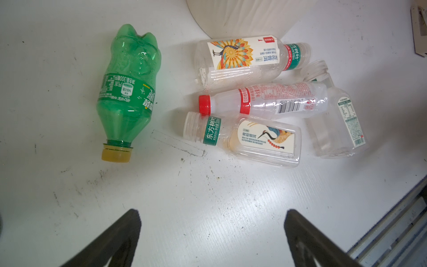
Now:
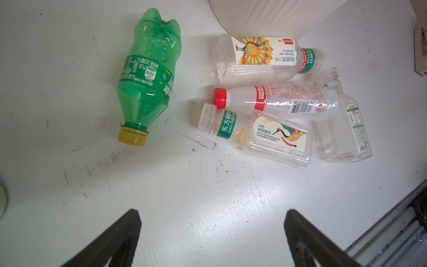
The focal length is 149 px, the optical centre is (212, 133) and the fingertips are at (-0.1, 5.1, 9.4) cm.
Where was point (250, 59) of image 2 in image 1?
[229, 63]
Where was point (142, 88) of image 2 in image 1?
[120, 105]
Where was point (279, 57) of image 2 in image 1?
[260, 56]
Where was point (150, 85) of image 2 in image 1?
[127, 102]
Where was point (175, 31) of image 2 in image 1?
[152, 43]
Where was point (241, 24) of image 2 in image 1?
[221, 27]
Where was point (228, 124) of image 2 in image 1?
[213, 132]
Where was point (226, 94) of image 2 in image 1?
[209, 100]
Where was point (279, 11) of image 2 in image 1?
[255, 11]
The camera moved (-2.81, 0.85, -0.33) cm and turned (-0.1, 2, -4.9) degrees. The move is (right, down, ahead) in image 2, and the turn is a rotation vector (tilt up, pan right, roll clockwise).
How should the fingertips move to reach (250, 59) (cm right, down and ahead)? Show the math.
In image 1: (229, 63)
Lens distortion: small
Corrected for the turn = (229, 63) rotated by (0.1, -2, 4.9) degrees = (230, 64)
Parallax in x = 230 − 250 = -20 px
Pixels from centre = 230 − 212 = 18 px
Depth = (focal length × move right − pixels from centre × move ahead) ÷ parallax = (149 × (-2.81) − 18 × (-0.33)) ÷ (-20) = (-418.69 − (-5.94)) ÷ (-20) = -412.75 ÷ (-20) = 20.6 cm
Right of the camera ≈ 5.2 cm
Down from the camera ≈ -9.6 cm
From the fingertips = (right, down, depth) − fingertips = (5.2, -9.6, 20.6) − (-0.1, 5.1, 9.4) = (5.3, -14.7, 11.2) cm
Between the fingers? no
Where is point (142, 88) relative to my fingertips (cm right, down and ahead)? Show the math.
In image 1: (120, 105)
Lens distortion: small
Corrected for the turn = (120, 105) rotated by (0.1, -2, 4.9) degrees = (115, 96)
Parallax in x = 115 − 142 = -27 px
Pixels from centre = 115 − 212 = -97 px
Depth = (focal length × move right − pixels from centre × move ahead) ÷ parallax = (149 × (-2.81) − (-97) × (-0.33)) ÷ (-27) = (-418.69 − 32.01) ÷ (-27) = -450.7 ÷ (-27) = 16.7 cm
Right of the camera ≈ -7.9 cm
Down from the camera ≈ -4.7 cm
From the fingertips = (right, down, depth) − fingertips = (-7.9, -4.7, 16.7) − (-0.1, 5.1, 9.4) = (-7.8, -9.8, 7.3) cm
Between the fingers? no
